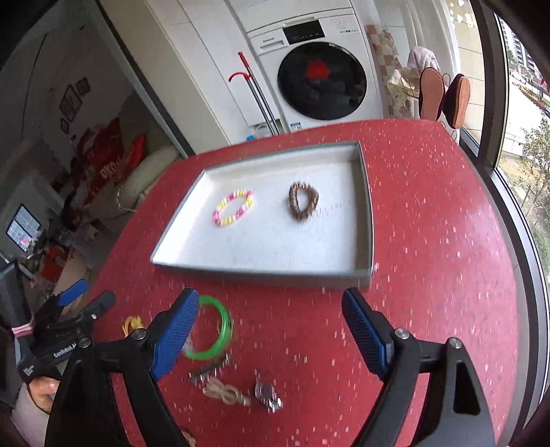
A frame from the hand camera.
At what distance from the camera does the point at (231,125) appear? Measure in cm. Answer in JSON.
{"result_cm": 112.5}
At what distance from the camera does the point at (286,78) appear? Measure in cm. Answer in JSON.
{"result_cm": 93.8}
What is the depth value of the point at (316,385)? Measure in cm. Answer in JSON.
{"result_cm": 14.5}
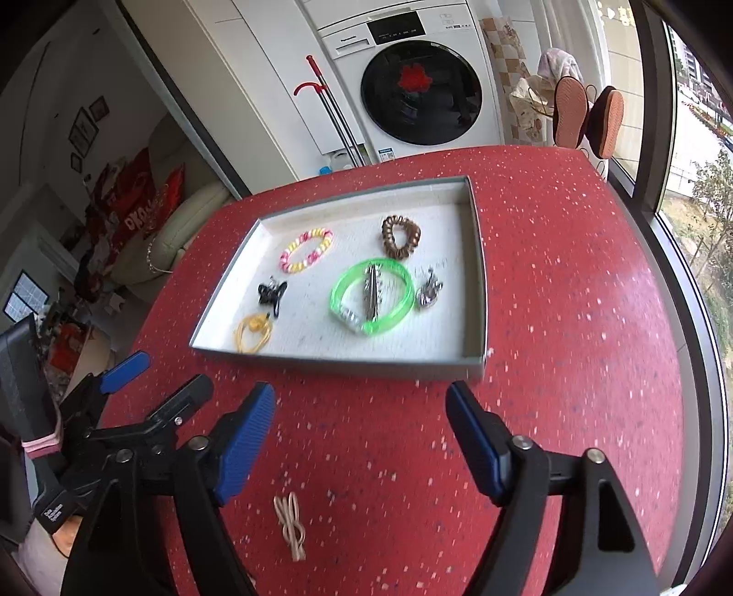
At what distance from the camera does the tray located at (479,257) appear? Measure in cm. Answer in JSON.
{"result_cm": 20.9}
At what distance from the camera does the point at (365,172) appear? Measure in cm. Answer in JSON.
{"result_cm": 41.2}
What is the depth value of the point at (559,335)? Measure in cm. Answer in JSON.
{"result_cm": 17.2}
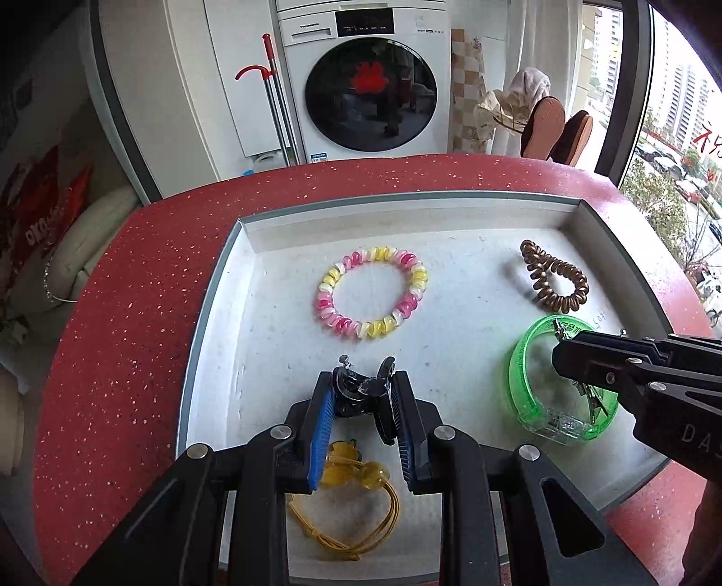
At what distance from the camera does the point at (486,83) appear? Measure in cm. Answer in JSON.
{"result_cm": 77.7}
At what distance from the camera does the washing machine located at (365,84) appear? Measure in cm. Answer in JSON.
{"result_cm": 76.8}
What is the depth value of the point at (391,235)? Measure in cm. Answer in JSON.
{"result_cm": 20.1}
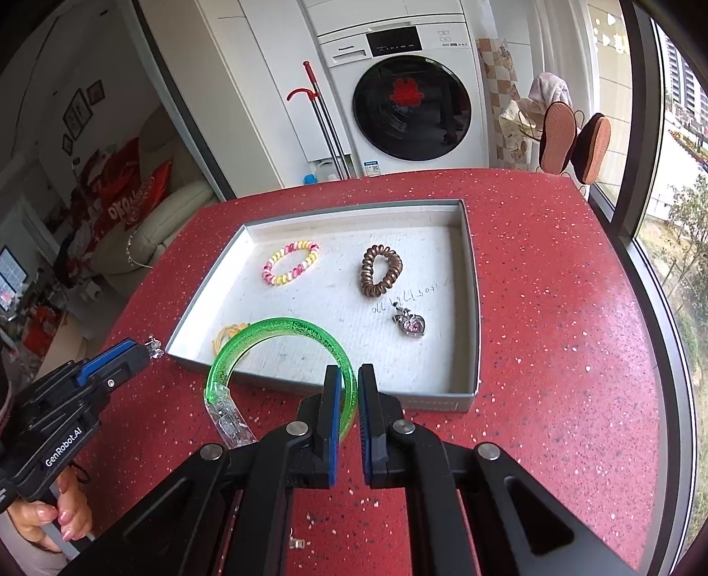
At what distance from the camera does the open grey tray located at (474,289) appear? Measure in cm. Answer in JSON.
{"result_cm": 19.7}
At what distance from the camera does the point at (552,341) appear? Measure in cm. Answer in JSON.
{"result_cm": 18.1}
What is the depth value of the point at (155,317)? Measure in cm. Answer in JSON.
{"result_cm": 35.2}
